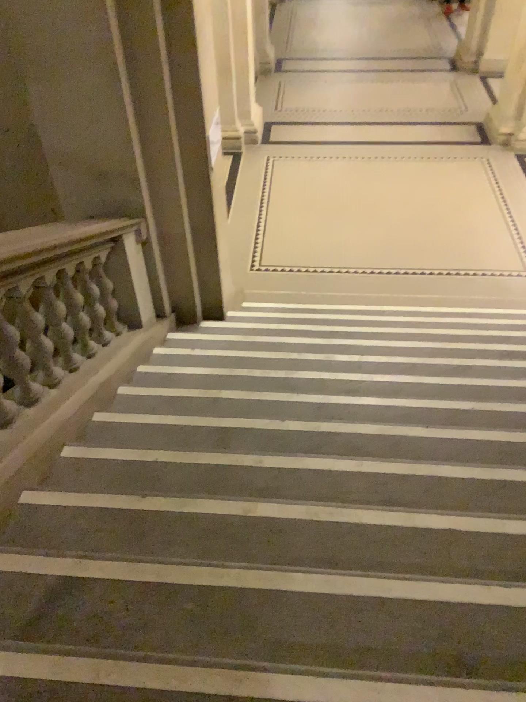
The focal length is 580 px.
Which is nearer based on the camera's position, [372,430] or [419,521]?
[419,521]

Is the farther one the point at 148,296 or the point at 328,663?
the point at 148,296

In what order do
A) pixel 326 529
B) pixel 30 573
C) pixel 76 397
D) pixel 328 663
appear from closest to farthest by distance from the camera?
1. pixel 328 663
2. pixel 30 573
3. pixel 326 529
4. pixel 76 397

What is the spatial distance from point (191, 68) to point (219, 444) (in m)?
2.15

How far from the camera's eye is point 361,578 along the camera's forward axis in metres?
1.64

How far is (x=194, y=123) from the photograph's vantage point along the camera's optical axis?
3.51 metres

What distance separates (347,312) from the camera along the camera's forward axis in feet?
15.4

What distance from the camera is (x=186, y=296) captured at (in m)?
4.27

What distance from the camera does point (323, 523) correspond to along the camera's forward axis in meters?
1.97

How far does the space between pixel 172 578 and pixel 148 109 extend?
264cm

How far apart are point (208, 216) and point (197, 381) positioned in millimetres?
1308

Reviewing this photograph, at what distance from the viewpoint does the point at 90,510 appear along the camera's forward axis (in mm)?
2033

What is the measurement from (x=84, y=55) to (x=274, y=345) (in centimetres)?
203

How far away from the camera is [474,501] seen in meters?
2.11

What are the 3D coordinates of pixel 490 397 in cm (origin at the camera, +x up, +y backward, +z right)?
(-28, -305, 120)

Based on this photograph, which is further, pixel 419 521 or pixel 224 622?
pixel 419 521

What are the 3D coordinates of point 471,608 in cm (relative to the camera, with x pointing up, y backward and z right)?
(-72, -158, 57)

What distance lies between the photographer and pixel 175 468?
2.34m

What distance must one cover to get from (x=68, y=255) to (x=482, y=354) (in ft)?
8.39

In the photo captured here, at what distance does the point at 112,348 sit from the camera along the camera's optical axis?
3307 millimetres

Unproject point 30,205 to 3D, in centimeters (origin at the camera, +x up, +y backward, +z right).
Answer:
(88, -369, -148)

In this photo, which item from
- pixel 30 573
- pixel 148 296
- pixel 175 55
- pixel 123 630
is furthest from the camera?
pixel 148 296

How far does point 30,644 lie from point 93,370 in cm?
167
